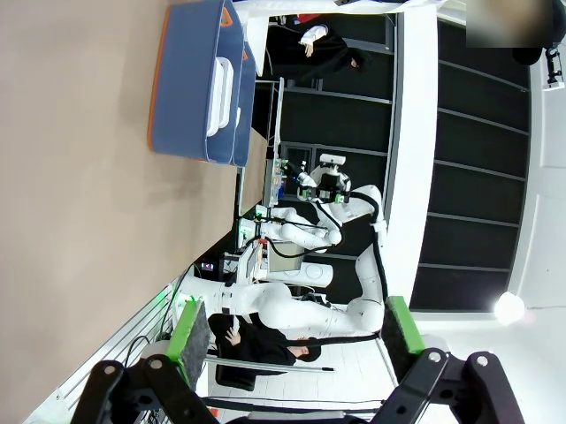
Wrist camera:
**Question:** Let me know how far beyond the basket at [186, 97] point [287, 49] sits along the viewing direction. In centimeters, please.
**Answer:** 213

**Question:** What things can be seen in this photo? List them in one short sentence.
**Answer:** A blue bin on a tabletop, white robot arms, black gripper fingers with green parts, people in dark clothes, dark windows and a bright light are in view.

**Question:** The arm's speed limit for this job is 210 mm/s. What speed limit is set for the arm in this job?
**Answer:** 210 mm/s

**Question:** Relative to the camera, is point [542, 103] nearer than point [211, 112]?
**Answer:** No.

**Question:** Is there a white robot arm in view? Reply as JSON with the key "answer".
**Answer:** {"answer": "yes"}

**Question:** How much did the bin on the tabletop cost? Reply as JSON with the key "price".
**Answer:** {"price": "cannot tell from the photo"}

